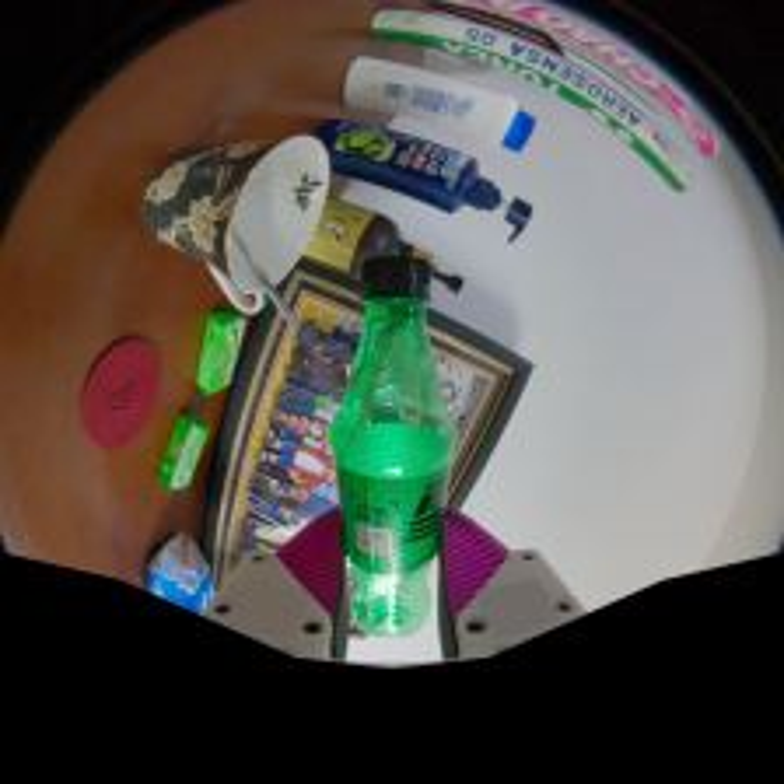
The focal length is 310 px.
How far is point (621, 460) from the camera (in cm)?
48.3
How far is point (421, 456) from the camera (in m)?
0.104
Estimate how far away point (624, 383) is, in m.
0.454
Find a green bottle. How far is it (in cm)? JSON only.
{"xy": [393, 432], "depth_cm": 10.3}
